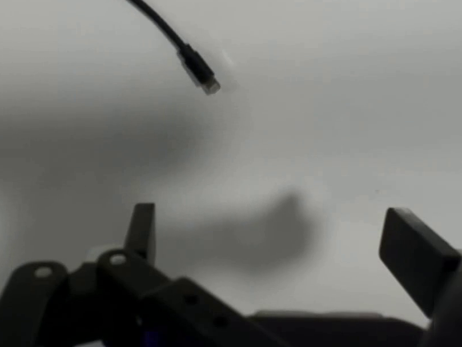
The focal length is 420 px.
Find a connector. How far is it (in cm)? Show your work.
Position in the image: (201, 72)
Edges: (182, 47), (216, 92)
Size in the image = √((216 - 182)² + (92 - 47)²) = 56 px
True size ≈ 2.7 cm
Depth = focal length × true size / size in the image = 420 × 2.7 / 56 = 20.2 cm
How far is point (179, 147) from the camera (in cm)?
22.4
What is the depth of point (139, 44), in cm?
20.7
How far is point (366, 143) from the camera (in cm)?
21.4
